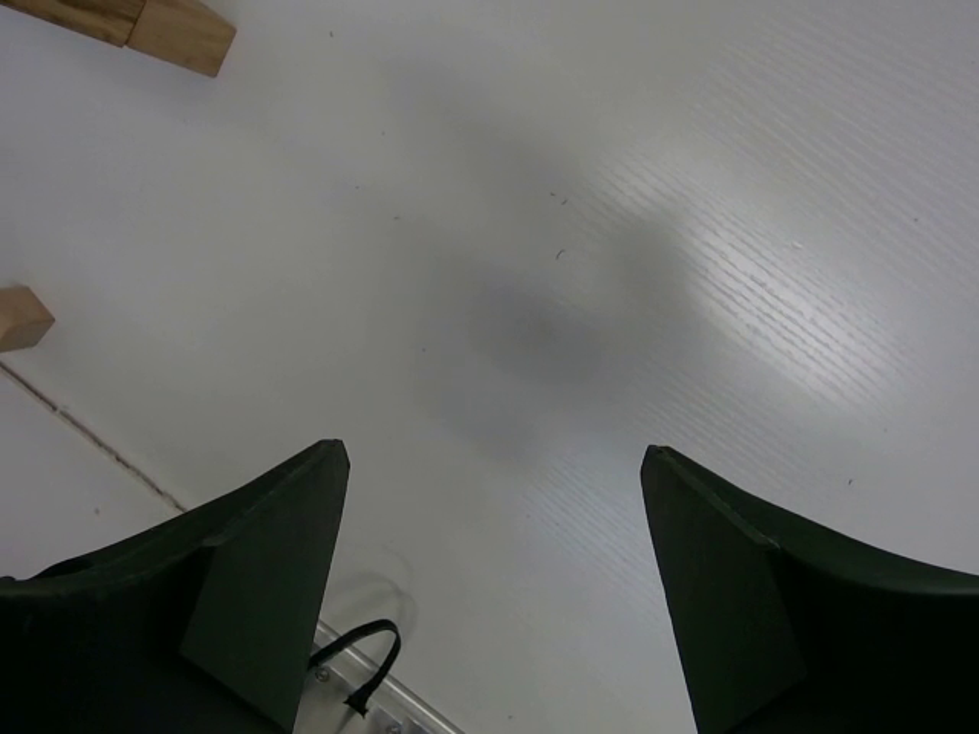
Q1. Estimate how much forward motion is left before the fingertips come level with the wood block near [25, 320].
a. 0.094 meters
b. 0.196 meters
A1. b

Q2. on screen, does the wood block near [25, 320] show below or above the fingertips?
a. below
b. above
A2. b

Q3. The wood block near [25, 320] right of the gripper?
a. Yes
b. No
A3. b

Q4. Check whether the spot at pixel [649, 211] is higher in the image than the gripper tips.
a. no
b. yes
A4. b

